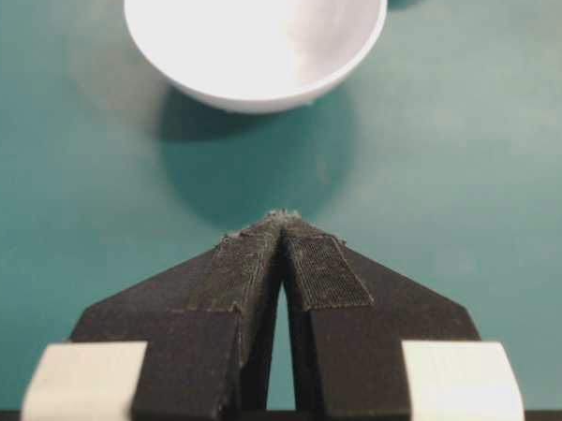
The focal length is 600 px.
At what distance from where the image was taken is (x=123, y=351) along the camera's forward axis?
6.7 cm

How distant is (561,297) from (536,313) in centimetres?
1.9

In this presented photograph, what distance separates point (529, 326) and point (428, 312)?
27.1 cm

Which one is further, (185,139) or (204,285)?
(185,139)

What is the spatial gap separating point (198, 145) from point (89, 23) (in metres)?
0.140

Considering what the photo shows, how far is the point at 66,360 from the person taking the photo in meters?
0.066

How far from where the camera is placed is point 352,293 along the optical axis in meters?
0.081

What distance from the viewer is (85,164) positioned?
369 millimetres

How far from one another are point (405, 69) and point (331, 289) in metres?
0.358

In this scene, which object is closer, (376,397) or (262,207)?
(376,397)

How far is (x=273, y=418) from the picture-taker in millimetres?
70

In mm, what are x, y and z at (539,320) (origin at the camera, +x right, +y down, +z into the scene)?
(139, 59, 320)

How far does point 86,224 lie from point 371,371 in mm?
307

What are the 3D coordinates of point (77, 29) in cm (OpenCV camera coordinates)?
(-14.8, -13.2, 43.0)

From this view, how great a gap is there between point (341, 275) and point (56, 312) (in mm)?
264

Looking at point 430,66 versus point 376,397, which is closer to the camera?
point 376,397

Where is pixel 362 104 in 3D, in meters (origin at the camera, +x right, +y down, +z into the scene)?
(0.055, -0.071, 0.398)

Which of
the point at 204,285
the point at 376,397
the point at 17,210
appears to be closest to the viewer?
the point at 376,397

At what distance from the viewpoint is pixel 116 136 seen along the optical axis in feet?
1.253

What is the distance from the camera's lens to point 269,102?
0.332 meters

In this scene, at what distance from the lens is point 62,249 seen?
13.24 inches

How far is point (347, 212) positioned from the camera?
0.353 meters

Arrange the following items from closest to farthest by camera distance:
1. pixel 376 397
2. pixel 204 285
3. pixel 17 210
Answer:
pixel 376 397, pixel 204 285, pixel 17 210
